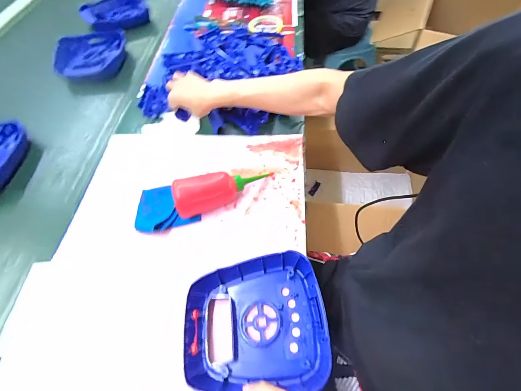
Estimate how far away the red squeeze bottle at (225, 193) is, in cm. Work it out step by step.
Edge pixels: (172, 195), (272, 174)
Actual size ~ 17.7 cm
Size in the image = sqrt((272 - 172)**2 + (195 - 174)**2) = 102 px
Focal length ~ 280 px
Distance = focal length * actual size / size in the image = 280 * 17.7 / 102 = 48.6 cm
